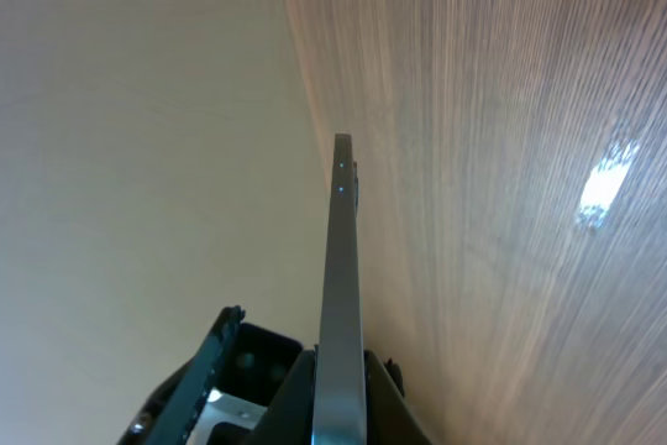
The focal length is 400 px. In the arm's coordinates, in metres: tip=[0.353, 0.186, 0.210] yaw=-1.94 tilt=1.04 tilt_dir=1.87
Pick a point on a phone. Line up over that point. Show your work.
Phone: at (341, 247)
Spot straight below the gripper: right of the picture
Gap right in the picture ~ -0.022 m
Gap up in the picture ~ 0.009 m
Picture right, in the arm's axes = (cos(yaw), sin(yaw)) = (cos(-1.94), sin(-1.94)) = (-0.361, -0.933)
Picture up, in the arm's axes = (-sin(yaw), cos(yaw)) = (0.933, -0.361)
Move = gap right * picture right + gap up * picture up = -0.022 * (-0.361, -0.933) + 0.009 * (0.933, -0.361) = (0.016, 0.017) m
Goal = tip + move = (0.353, 0.186) + (0.016, 0.017) = (0.369, 0.203) m
Distance to move = sqrt(0.016**2 + 0.017**2) = 0.023 m
Already lined up (within 0.02 m)? 0.023 >= 0.02, so no
